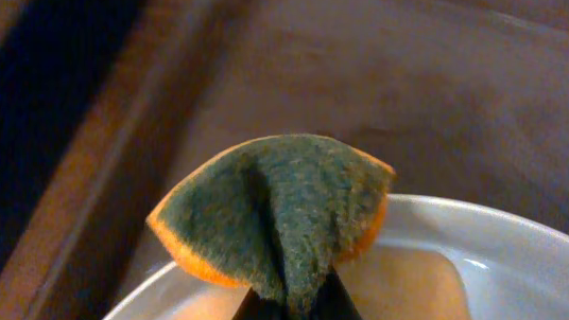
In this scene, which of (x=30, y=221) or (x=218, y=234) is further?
(x=30, y=221)

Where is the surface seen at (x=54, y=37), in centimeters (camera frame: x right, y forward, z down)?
(-8.6, 13.2, -4.6)

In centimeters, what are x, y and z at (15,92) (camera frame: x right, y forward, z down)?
(-9.7, 12.8, -2.5)

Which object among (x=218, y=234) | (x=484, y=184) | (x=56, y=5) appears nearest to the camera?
(x=218, y=234)

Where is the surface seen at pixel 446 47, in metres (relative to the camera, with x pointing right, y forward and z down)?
(0.057, 0.117, -0.040)

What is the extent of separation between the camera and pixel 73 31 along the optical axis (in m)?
0.131

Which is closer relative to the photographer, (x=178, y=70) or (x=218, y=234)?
(x=218, y=234)

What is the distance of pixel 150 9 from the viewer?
0.427 feet

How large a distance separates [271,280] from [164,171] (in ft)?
0.205

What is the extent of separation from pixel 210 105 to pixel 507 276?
106 mm

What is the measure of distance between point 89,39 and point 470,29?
13.9 cm

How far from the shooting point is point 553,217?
0.101m

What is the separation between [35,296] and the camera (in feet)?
0.367

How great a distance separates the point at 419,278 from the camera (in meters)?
0.098

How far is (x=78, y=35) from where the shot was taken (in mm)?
131

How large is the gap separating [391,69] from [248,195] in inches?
2.81

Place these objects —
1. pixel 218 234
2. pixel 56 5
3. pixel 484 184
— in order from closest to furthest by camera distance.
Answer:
pixel 218 234 < pixel 484 184 < pixel 56 5

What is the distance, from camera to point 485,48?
115mm

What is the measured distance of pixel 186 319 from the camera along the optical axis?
103 millimetres

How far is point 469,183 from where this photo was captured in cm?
10.6

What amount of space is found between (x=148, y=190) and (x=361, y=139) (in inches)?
2.84

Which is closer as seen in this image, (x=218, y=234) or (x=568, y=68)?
(x=218, y=234)
